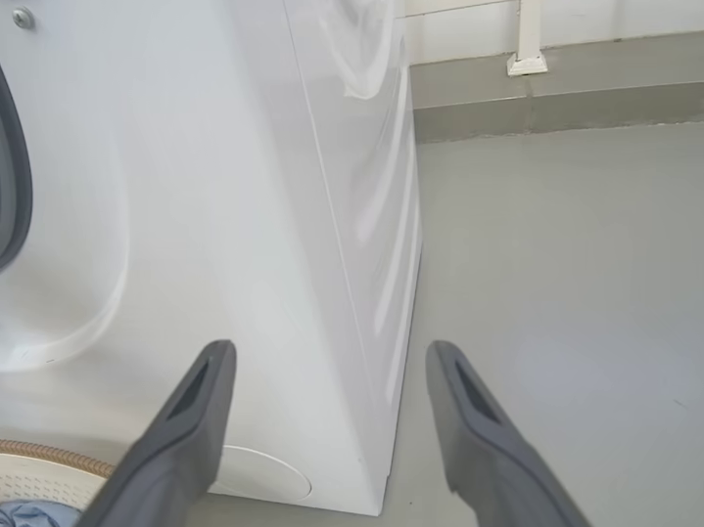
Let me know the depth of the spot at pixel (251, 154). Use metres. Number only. 0.187
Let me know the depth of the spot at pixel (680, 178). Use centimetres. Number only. 72.4
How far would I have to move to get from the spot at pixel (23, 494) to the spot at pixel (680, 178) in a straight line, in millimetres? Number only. 912
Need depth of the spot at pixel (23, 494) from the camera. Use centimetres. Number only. 43.2
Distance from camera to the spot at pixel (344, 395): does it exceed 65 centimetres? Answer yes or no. No.
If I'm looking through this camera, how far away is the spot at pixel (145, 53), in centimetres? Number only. 16.7
